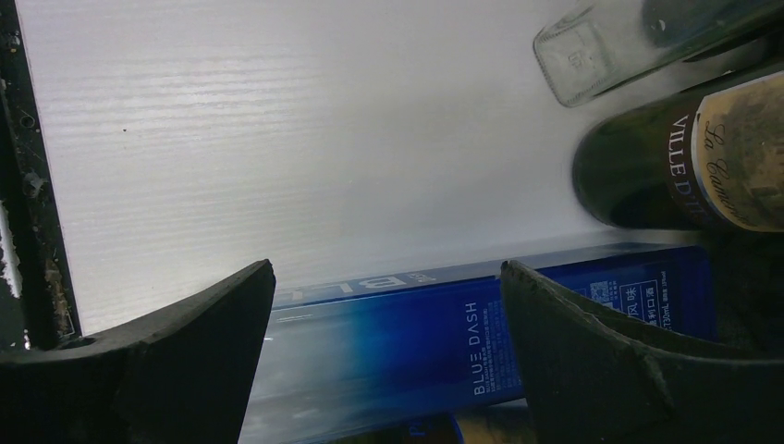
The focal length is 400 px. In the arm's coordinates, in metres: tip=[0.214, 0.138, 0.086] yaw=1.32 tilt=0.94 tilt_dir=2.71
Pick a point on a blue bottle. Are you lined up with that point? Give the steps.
Blue bottle: at (387, 351)
Going straight down, the gripper lands at: (353, 257)
Error right in the picture ≈ 0.007 m
Error up in the picture ≈ -0.038 m
Picture right, in the arm's axes = (cos(yaw), sin(yaw)) = (cos(1.32), sin(1.32)) = (0.248, 0.969)
Picture up, in the arm's axes = (-sin(yaw), cos(yaw)) = (-0.969, 0.248)
Move = error right · picture right + error up · picture up = 0.007 · (0.248, 0.969) + (-0.038) · (-0.969, 0.248) = (0.039, -0.003) m
Target = tip + move = (0.214, 0.138) + (0.039, -0.003) = (0.253, 0.135) m
Distance to move = √(0.039² + (-0.003)²) = 0.039 m
Lined up (within 0.02 m)? 0.039 ≥ 0.02, so no
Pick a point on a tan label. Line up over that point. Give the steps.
Tan label: at (739, 124)
Going straight down, the gripper lands at: (353, 257)
Error right in the picture ≈ 0.137 m
Error up in the picture ≈ 0.057 m
Picture right, in the arm's axes = (cos(yaw), sin(yaw)) = (cos(1.32), sin(1.32)) = (0.248, 0.969)
Picture up, in the arm's axes = (-sin(yaw), cos(yaw)) = (-0.969, 0.248)
Move = error right · picture right + error up · picture up = 0.137 · (0.248, 0.969) + 0.057 · (-0.969, 0.248) = (-0.021, 0.147) m
Target = tip + move = (0.214, 0.138) + (-0.021, 0.147) = (0.193, 0.285) m
Distance to move = √((-0.021)² + 0.147²) = 0.148 m
Lined up before the move (within 0.02 m)? 0.148 ≥ 0.02, so no
